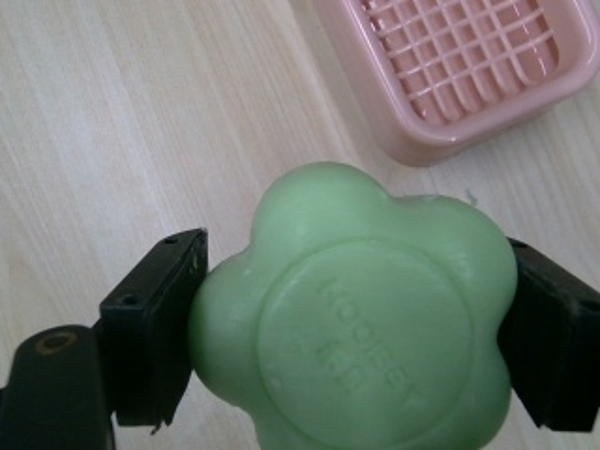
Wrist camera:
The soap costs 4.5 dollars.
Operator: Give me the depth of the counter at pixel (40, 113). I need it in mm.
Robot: The counter at pixel (40, 113) sits about 188 millimeters away.
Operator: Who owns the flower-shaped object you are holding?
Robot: I can't tell from the photo.
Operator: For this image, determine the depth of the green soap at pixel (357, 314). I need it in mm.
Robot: Around 67 millimeters.
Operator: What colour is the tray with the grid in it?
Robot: The tray with the grid is pink.
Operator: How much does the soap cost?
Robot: 4.5 dollars.
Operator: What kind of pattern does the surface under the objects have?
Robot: A light wood grain.
